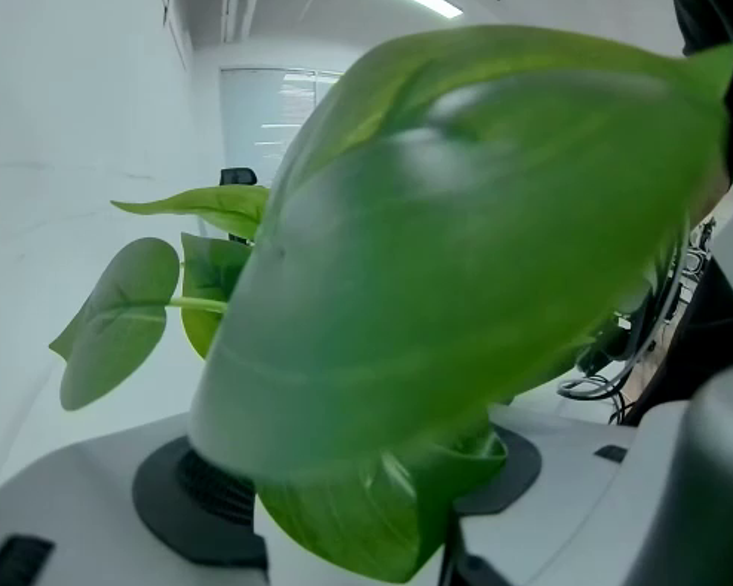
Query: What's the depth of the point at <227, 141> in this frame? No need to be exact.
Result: 1.66 metres
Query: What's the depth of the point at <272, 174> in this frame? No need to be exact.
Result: 2.04 metres
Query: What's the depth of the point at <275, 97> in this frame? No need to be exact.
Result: 1.72 metres
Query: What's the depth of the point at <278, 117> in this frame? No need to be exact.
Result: 1.83 metres
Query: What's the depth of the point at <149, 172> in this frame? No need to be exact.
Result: 0.57 metres
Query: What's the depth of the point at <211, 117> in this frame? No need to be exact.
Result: 1.47 metres
